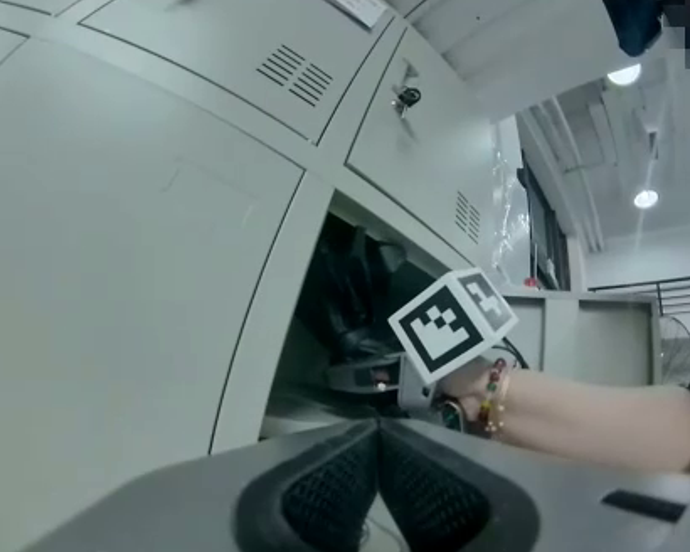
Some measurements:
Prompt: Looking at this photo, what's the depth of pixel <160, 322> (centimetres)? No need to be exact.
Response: 14 cm

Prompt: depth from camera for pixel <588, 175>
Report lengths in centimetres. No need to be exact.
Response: 331 cm

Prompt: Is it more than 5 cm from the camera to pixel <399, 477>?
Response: yes

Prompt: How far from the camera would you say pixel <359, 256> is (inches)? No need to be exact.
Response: 10 in

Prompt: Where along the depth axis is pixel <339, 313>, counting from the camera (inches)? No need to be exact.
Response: 11 in

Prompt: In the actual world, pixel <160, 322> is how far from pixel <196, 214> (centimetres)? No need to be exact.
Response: 7 cm

